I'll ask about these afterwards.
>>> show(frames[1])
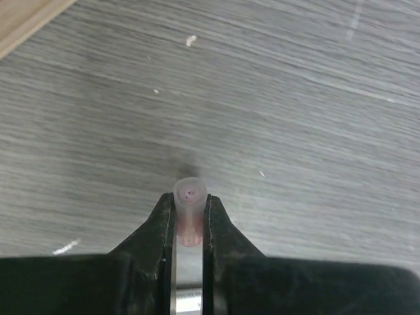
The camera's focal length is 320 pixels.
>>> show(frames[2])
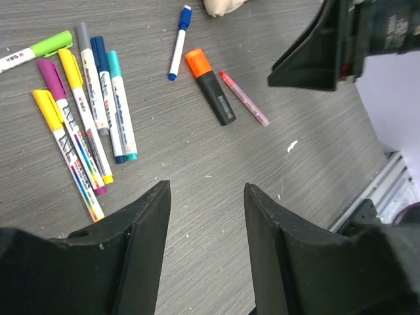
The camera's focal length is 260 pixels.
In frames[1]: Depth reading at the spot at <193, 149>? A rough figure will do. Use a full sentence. In camera coordinates, the spot at <193, 149> has a depth of 162 mm.
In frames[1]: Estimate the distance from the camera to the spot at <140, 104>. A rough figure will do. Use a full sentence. In camera coordinates, the spot at <140, 104> has a depth of 152 mm.
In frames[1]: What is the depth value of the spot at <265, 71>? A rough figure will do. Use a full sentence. From where the picture was taken, the spot at <265, 71> is about 161 mm away.
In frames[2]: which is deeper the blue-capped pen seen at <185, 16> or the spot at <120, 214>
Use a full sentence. Between the spot at <120, 214> and the blue-capped pen seen at <185, 16>, the one that lies farther from the camera is the blue-capped pen seen at <185, 16>.
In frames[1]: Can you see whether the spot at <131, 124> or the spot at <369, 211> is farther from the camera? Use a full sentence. Between the spot at <369, 211> and the spot at <131, 124>, the one that lies farther from the camera is the spot at <369, 211>.
